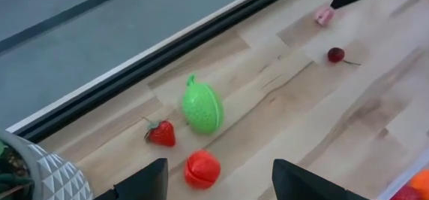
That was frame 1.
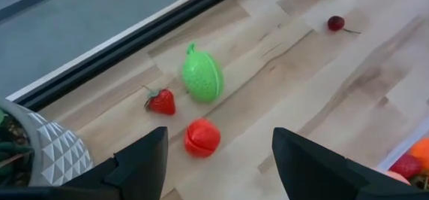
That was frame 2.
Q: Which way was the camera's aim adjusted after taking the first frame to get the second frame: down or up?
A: down
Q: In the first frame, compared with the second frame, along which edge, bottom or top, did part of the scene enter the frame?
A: top
